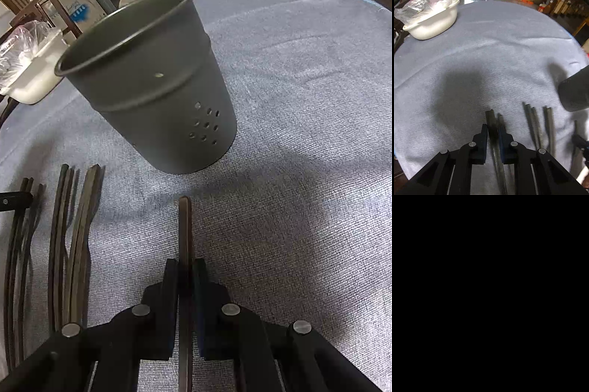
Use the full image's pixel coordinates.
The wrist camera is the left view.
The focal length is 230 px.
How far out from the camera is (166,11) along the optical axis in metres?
0.10

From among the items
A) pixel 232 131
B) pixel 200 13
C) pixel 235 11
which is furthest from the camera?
pixel 200 13

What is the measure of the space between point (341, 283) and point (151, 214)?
4.88 inches

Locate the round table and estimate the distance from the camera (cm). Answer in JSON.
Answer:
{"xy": [347, 110], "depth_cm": 13.5}

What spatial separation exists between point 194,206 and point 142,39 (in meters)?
0.10

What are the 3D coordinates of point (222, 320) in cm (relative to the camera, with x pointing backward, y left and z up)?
(-7.0, -1.0, -4.2)

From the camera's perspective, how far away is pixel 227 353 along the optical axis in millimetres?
61

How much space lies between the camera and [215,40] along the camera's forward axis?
22.0cm

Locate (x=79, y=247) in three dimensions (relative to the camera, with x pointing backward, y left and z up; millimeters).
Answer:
(-155, 88, -39)

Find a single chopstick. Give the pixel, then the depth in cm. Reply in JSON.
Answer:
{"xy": [185, 222], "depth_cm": 14.0}

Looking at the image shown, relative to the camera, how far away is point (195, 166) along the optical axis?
0.15 meters

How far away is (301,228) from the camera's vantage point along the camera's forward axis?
11.7 cm

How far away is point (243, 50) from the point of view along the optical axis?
198 mm

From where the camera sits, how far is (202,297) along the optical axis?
0.08 metres

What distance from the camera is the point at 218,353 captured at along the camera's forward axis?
6.1cm

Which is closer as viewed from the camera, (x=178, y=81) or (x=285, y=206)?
(x=178, y=81)

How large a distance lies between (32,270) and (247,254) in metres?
0.20

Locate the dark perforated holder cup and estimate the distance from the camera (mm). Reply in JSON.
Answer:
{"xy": [150, 92], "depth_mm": 91}

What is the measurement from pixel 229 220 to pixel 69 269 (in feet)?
0.41

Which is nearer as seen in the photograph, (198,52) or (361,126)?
(198,52)
